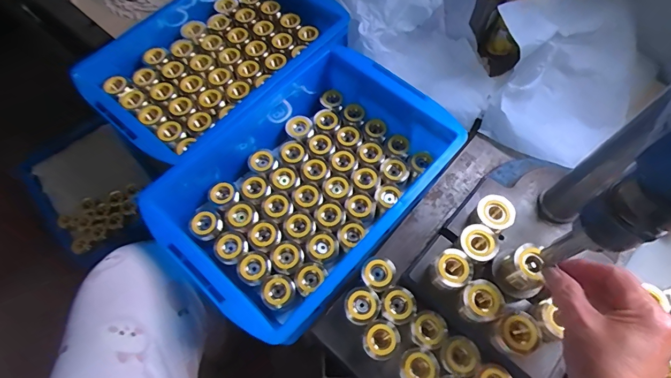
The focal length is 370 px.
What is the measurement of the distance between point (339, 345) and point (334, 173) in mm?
221

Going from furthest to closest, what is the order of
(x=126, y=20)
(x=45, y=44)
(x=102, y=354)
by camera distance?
(x=45, y=44) > (x=126, y=20) > (x=102, y=354)

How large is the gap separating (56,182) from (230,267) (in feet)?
2.337

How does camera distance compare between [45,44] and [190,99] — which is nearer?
[190,99]

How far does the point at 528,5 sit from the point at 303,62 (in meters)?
0.323

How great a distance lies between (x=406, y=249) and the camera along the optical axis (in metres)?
0.490

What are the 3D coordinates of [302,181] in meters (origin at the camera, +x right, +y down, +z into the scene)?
(-0.047, -0.011, 0.521)

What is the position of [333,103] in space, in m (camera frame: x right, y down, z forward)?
(-0.003, -0.132, 0.581)

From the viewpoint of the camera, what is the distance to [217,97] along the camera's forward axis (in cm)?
53.8

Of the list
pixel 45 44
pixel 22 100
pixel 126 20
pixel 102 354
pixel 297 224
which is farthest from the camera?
pixel 22 100

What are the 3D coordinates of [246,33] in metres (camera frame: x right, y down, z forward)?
(-0.140, -0.243, 0.587)

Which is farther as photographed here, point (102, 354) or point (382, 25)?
point (382, 25)

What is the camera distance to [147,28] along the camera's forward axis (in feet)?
1.848

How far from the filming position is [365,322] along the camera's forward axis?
0.418 metres

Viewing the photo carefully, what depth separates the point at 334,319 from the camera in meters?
0.454

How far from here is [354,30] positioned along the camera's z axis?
59.4 centimetres

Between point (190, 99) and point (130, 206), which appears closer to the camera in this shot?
point (190, 99)

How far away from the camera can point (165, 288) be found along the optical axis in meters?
0.413

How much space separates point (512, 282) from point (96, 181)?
3.209ft

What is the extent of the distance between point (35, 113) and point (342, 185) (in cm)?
77.7

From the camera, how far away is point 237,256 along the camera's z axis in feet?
1.542

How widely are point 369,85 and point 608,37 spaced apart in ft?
1.188

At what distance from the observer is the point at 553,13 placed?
0.515 m
